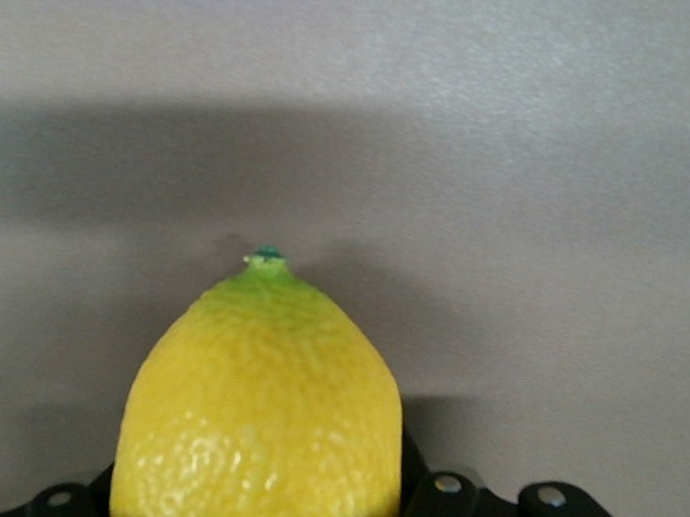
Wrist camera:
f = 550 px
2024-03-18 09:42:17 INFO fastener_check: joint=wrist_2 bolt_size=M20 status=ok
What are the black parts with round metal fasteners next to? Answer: The yellow fruit
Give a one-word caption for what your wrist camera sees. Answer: Lemon
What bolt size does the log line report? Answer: The log line reports a bolt size of M20.
What is the depth value of the dimpled lemon @ 263,425 in cm? Answer: roughly 9.9 cm
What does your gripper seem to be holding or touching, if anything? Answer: The gripper seems to be holding a yellow lemon with a green tip between its black fingers.
What's the distance from my viewpoint to the spot at 465,276 in cm? Answer: roughly 14.4 cm
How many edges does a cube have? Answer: Twelve edges
